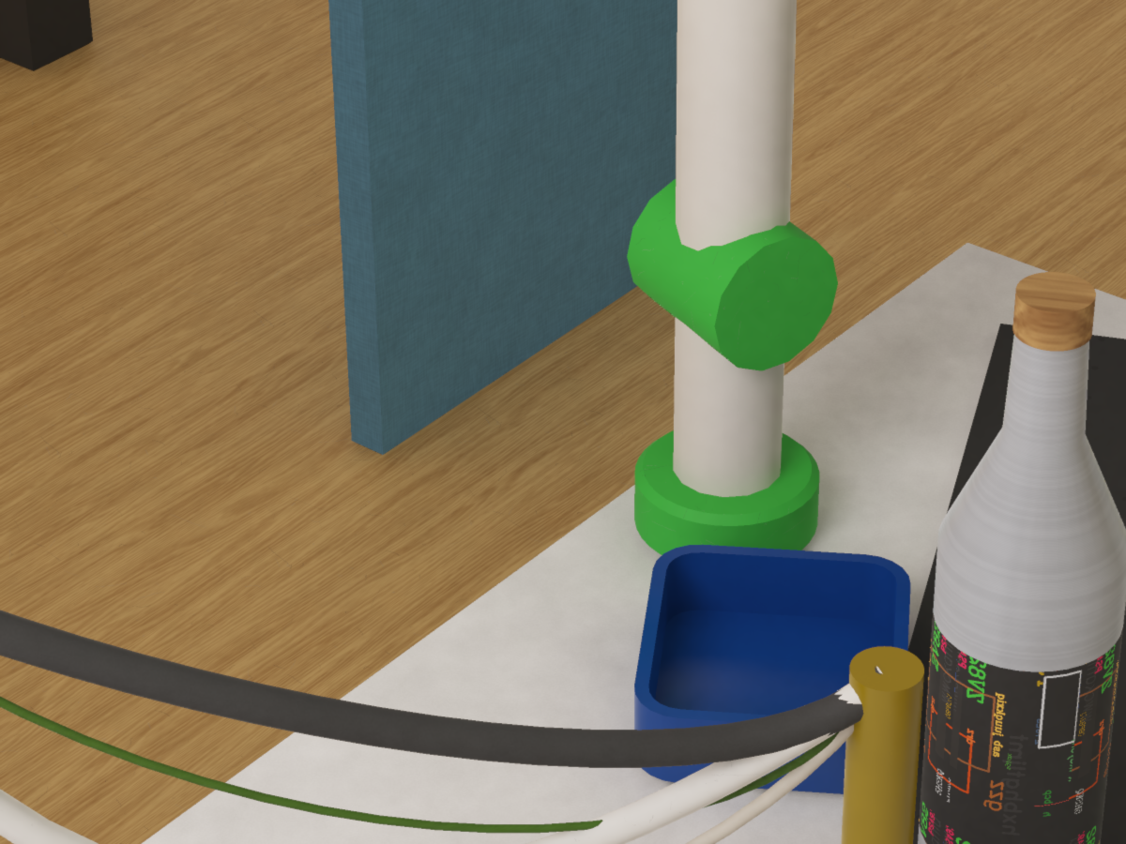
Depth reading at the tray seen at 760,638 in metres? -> Approximately 1.55 meters
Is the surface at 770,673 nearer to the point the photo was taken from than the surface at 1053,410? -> No
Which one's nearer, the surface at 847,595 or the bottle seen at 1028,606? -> The bottle seen at 1028,606
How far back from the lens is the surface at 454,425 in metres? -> Approximately 3.40 meters
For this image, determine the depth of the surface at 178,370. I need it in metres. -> Approximately 3.50 meters
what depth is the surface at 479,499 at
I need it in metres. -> Approximately 3.29 meters
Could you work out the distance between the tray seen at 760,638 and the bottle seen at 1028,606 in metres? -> Approximately 0.30 meters
